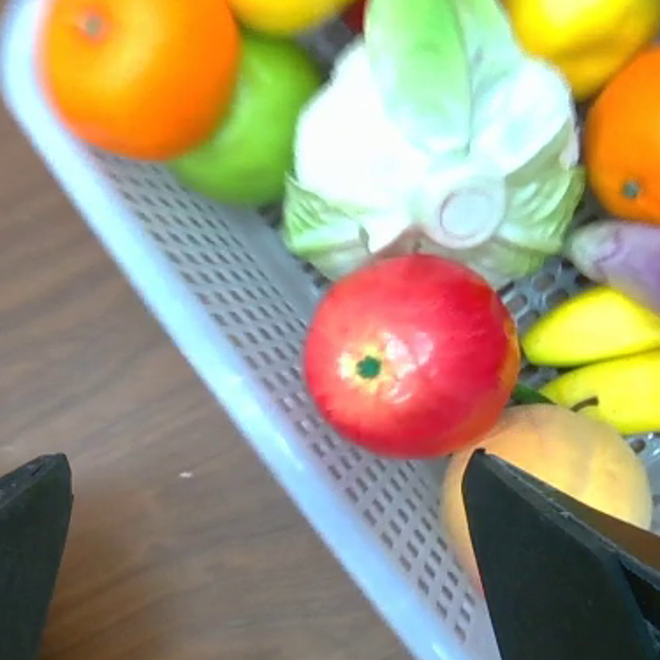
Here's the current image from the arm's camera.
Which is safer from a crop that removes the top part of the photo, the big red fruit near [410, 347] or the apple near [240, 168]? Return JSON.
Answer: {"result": "the big red fruit"}
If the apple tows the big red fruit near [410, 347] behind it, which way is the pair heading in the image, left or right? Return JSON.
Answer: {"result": "left"}
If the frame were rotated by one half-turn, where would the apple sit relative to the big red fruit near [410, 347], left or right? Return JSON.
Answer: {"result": "right"}
